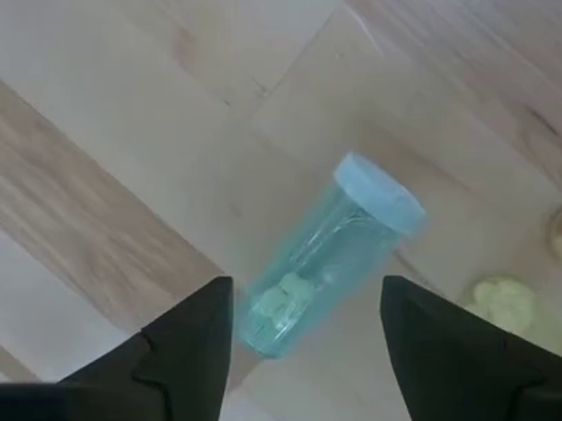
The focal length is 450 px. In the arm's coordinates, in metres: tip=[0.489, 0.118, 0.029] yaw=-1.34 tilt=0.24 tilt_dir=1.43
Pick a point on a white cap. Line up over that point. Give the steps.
White cap: at (364, 180)
Going straight down, the gripper lands at: (324, 252)
Gap right in the picture ≈ 0.010 m
Gap up in the picture ≈ 0.022 m
Picture right, in the arm's axes = (cos(yaw), sin(yaw)) = (cos(-1.34), sin(-1.34)) = (0.229, -0.973)
Picture up, in the arm's axes = (-sin(yaw), cos(yaw)) = (0.973, 0.229)
Move = gap right × picture right + gap up × picture up = 0.010 × (0.229, -0.973) + 0.022 × (0.973, 0.229) = (0.024, -0.005) m
Goal = tip + move = (0.489, 0.118) + (0.024, -0.005) = (0.513, 0.113) m
Distance to move = √(0.024² + (-0.005)²) = 0.025 m
Lined up to begin with (within 0.02 m)? 0.025 ≥ 0.02, so no
